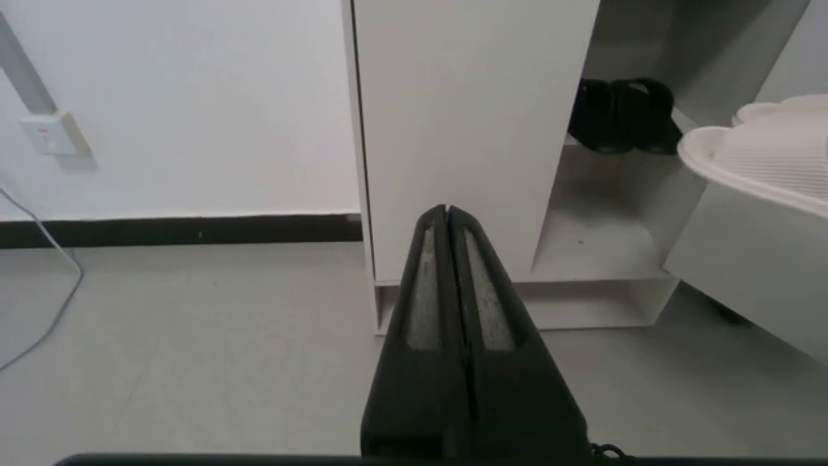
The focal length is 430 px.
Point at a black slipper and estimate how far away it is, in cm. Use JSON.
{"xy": [642, 95], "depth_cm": 66.6}
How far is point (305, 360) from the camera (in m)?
0.77
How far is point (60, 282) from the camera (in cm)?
91.6
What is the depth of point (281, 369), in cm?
75.4
